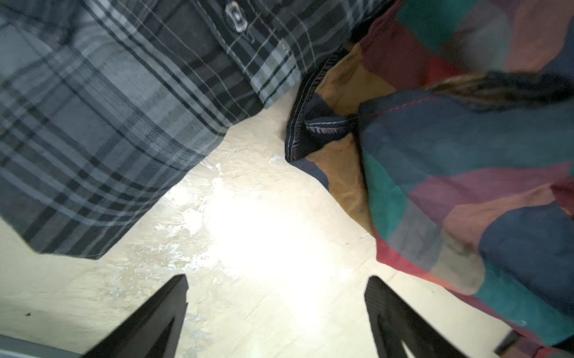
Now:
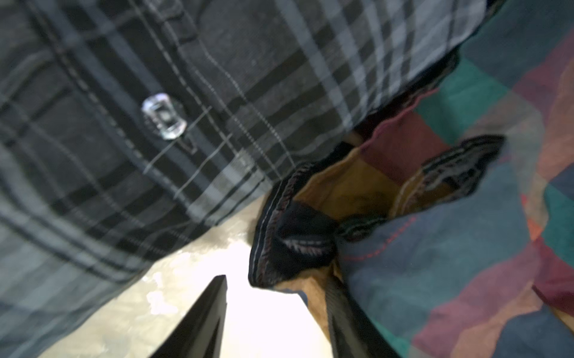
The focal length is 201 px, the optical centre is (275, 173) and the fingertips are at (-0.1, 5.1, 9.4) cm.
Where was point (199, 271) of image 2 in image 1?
[247, 161]
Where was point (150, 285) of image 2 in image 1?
[214, 173]
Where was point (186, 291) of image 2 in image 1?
[240, 177]
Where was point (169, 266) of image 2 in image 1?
[226, 158]
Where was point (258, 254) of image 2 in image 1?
[290, 143]
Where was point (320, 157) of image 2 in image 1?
[331, 49]
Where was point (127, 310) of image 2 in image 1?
[197, 192]
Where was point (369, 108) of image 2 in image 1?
[365, 11]
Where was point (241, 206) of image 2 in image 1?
[280, 89]
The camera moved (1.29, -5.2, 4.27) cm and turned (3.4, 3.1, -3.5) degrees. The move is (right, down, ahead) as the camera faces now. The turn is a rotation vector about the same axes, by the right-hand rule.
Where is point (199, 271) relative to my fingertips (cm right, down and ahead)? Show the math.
Same point in image 1: (247, 161)
Lens distortion: small
With the camera's turn undone = (247, 161) rotated by (-3.4, -3.1, 3.5) degrees = (236, 171)
Parallax in y = 171 − 271 = -100 px
Pixels from centre = 171 − 173 = -2 px
Depth = (focal length × move down − pixels from centre × move ahead) / parallax = (201 × (-5.2) − (-2) × 4.27) / (-100) = (-1045.2 − (-8.54)) / (-100) = -1036.66 / (-100) = 10.4 cm
Right of the camera ≈ -3.9 cm
Down from the camera ≈ 4.8 cm
Offset = (right, down, depth) − fingertips = (-3.9, 4.8, 10.4) − (-0.1, 5.1, 9.4) = (-3.8, -0.3, 1.0) cm
Would closing now pinch that exact spot? maybe
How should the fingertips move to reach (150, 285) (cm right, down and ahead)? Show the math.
Same point in image 1: (214, 173)
Lens distortion: small
With the camera's turn undone = (214, 173) rotated by (-3.4, -3.1, 3.5) degrees = (202, 181)
Parallax in y = 181 − 285 = -104 px
Pixels from centre = 181 − 173 = 8 px
Depth = (focal length × move down − pixels from centre × move ahead) / parallax = (201 × (-5.2) − 8 × 4.27) / (-104) = (-1045.2 − 34.16) / (-104) = -1079.36 / (-104) = 10.4 cm
Right of the camera ≈ -6.5 cm
Down from the camera ≈ 5.5 cm
Offset = (right, down, depth) − fingertips = (-6.5, 5.5, 10.4) − (-0.1, 5.1, 9.4) = (-6.4, 0.4, 1.0) cm
Would closing now pinch that exact spot? no
